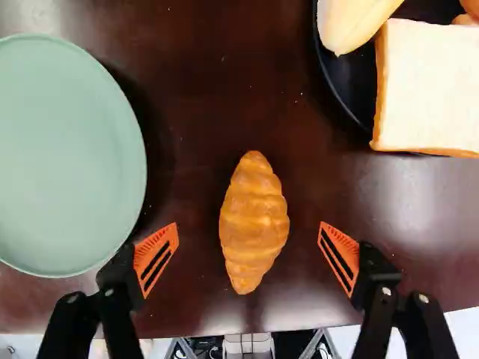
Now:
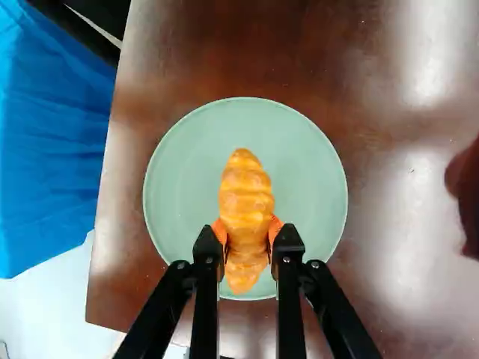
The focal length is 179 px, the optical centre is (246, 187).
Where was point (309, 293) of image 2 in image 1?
on the gripper
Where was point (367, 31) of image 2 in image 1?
out of view
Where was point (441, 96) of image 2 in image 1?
out of view
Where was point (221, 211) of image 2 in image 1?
moved
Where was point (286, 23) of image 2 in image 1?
out of view
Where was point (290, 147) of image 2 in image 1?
[57, 80]
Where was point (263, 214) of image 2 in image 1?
moved
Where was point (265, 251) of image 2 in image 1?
moved
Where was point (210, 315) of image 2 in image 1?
on the gripper
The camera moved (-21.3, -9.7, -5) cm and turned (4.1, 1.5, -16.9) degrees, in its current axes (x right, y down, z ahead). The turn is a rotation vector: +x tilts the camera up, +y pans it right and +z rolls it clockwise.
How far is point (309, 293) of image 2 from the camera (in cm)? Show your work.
Same point in image 1: it moves with the camera, so can't triangulate
Depth by eye ≈ 11.9 cm
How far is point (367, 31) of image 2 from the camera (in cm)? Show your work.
Same point in image 1: out of view, so can't triangulate
Depth by eye ≈ 22.3 cm
